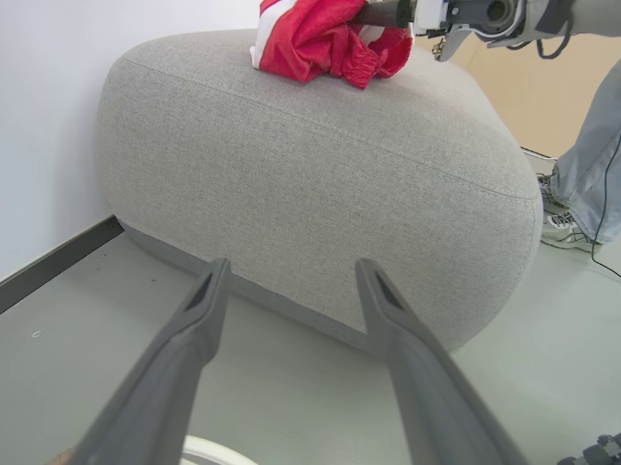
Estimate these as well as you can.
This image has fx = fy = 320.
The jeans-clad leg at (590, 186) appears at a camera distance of 944 mm.
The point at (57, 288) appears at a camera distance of 459 mm.
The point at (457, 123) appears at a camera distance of 342 mm.
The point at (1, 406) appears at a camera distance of 328 mm.
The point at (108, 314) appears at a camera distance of 450 mm.
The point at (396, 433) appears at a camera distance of 430 mm.
